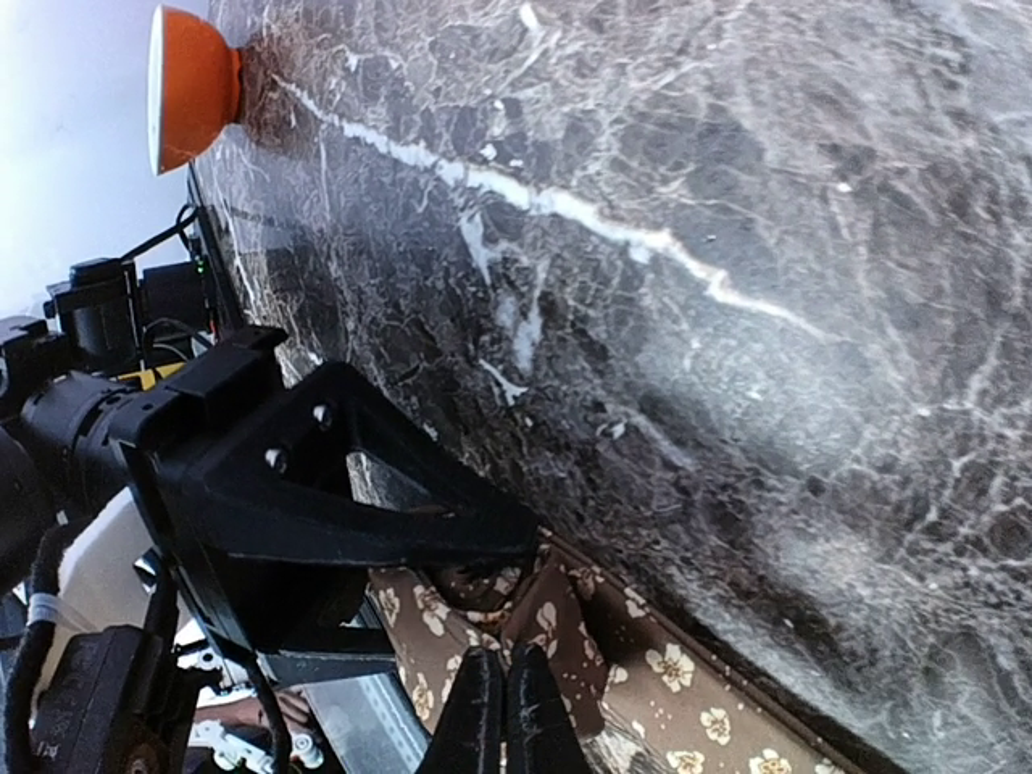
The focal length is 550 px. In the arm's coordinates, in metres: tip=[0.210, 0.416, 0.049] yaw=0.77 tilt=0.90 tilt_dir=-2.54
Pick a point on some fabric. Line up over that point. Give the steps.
Fabric: at (632, 676)
Where the gripper would land: (619, 596)
Offset right in the picture ≈ 0.007 m
Offset up in the picture ≈ -0.020 m
Picture right, in the arm's axes = (cos(yaw), sin(yaw)) = (cos(0.77), sin(0.77)) = (0.718, 0.696)
Picture up, in the arm's axes = (-sin(yaw), cos(yaw)) = (-0.696, 0.718)
Move = offset right * picture right + offset up * picture up = 0.007 * (0.718, 0.696) + (-0.020) * (-0.696, 0.718) = (0.019, -0.009) m
Target = tip + move = (0.210, 0.416) + (0.019, -0.009) = (0.229, 0.407) m
Length of the move = sqrt(0.019^2 + (-0.009)^2) = 0.021 m
Lined up already (within 0.02 m)? 0.021 >= 0.02, so no
